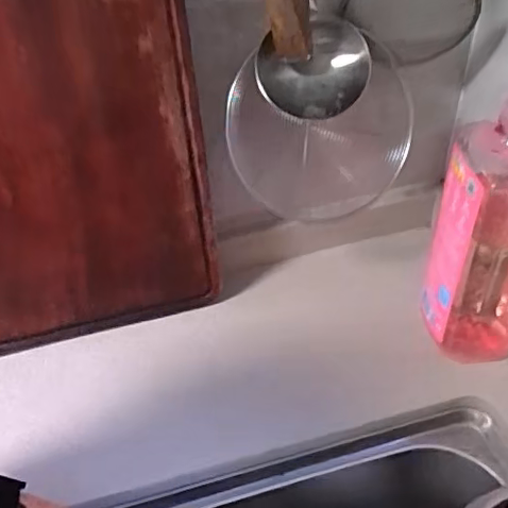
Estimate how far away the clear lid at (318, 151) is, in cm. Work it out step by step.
Edges: (225, 131), (413, 131)
Physical span: about 18.8 cm
Span in pixels = 413 - 225 = 188 px
Focal length: about 590 px
Distance from the camera = focal length * physical span / span in pixels = 590 * 18.8 / 188 = 59.0 cm
